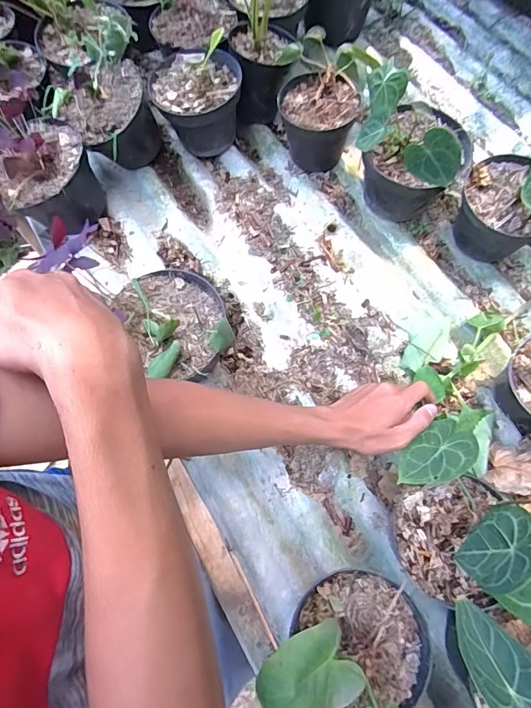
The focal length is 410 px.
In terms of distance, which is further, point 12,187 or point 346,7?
point 346,7

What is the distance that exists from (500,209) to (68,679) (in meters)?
0.71

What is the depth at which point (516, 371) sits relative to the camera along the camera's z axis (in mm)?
503

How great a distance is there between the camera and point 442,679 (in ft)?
1.54

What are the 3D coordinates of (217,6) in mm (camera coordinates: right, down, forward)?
(-85, -612, 721)

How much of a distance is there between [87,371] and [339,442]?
0.32 meters

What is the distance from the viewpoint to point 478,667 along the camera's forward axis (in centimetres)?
30.5

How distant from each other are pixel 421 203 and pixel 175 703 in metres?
0.65

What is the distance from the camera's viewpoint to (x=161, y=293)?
516 millimetres

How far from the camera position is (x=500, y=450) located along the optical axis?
1.790 feet

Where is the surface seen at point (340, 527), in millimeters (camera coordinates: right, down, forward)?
(98, 224, 530)

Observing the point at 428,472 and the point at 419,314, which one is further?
the point at 419,314

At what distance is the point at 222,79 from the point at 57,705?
2.566 feet

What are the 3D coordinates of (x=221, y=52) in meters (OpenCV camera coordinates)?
(-0.072, -0.490, 0.666)

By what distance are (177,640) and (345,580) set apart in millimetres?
264

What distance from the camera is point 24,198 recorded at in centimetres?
56.6

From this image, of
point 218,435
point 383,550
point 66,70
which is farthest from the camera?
point 66,70

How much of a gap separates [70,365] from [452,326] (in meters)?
0.58

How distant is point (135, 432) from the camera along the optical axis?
22.9 centimetres

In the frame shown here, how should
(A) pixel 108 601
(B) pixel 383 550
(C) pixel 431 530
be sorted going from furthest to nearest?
(B) pixel 383 550 → (C) pixel 431 530 → (A) pixel 108 601

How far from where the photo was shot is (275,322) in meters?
0.63

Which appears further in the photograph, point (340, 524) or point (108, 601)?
point (340, 524)

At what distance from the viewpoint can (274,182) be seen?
73.1 centimetres
